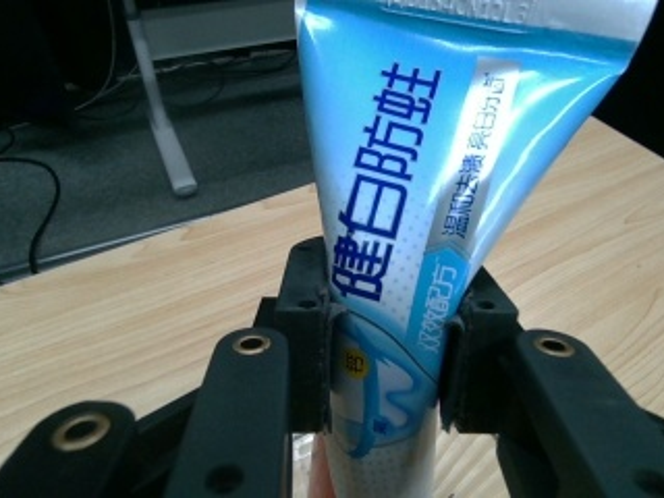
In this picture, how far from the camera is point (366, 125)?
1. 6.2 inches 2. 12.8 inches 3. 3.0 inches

3

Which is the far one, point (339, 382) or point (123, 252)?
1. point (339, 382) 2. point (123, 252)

2

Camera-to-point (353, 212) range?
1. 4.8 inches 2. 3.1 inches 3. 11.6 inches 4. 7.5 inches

2

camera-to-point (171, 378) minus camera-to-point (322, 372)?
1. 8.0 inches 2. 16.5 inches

1

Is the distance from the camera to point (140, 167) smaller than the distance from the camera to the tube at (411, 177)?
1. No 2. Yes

1

